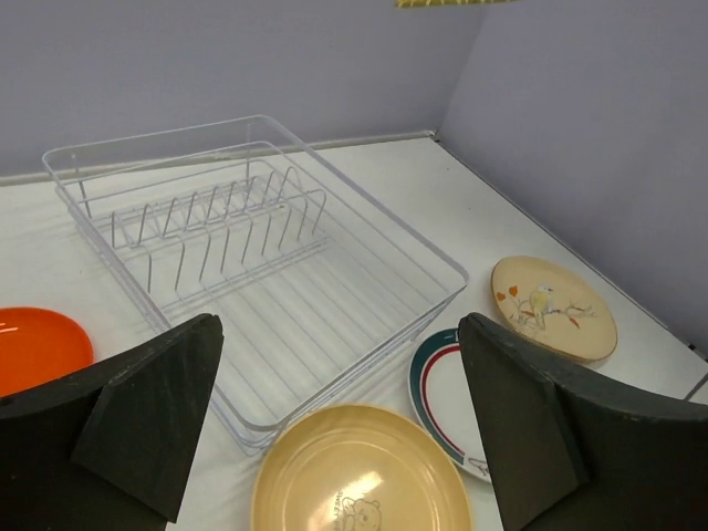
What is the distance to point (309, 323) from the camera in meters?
0.532

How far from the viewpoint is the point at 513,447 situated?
10.2 centimetres

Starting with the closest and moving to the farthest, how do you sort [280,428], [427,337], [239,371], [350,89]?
1. [280,428]
2. [239,371]
3. [427,337]
4. [350,89]

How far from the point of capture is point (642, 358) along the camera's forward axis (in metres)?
0.640

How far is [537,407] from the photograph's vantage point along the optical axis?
8.9cm

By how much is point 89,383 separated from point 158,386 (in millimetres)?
20

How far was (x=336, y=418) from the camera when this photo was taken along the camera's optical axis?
433 millimetres

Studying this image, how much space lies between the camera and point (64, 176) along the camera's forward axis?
0.621 meters

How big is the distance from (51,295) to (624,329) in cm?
79.4

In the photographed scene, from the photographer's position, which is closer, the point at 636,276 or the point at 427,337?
the point at 427,337

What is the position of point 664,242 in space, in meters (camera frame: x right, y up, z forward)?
(0.528, 0.050, 0.736)

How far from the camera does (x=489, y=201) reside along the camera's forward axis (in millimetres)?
864

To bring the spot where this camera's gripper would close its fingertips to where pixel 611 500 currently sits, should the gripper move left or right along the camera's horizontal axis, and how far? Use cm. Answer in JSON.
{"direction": "right", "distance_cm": 4.5}

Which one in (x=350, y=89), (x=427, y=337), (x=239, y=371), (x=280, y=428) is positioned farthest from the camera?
(x=350, y=89)

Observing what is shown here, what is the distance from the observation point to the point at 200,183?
68.2cm

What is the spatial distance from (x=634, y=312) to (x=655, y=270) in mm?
100

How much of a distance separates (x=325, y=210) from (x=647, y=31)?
0.584m

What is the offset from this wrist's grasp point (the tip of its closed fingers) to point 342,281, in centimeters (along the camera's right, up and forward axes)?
(-1.5, 0.3, 45.0)

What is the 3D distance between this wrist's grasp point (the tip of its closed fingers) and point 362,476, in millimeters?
319

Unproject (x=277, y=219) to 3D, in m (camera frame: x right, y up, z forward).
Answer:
(-0.122, 0.079, 0.660)

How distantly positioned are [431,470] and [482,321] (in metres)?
0.347

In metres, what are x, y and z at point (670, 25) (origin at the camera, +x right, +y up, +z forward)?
(0.479, 0.375, 0.655)

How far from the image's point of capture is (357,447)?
1.412 ft

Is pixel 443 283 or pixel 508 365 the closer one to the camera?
pixel 508 365

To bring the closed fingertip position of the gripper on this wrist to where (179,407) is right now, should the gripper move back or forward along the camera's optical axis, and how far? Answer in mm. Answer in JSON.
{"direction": "back", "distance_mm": 33}

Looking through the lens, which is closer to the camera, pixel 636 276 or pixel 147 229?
pixel 147 229

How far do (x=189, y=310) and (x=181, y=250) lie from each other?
4.10 inches
